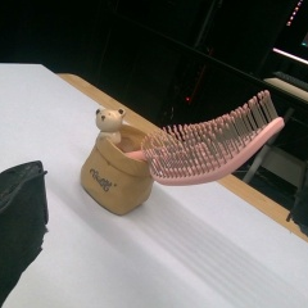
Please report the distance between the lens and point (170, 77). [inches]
Its depth is about 65.2 in.

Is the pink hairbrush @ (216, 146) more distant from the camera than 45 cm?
No

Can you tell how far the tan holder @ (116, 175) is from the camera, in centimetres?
Somewhere near 28.6 cm.

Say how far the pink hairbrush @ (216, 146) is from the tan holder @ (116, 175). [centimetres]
12.7 cm or so.

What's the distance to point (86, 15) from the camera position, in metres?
The camera is 1.396 m from point (86, 15).

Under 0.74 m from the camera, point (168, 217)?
Yes

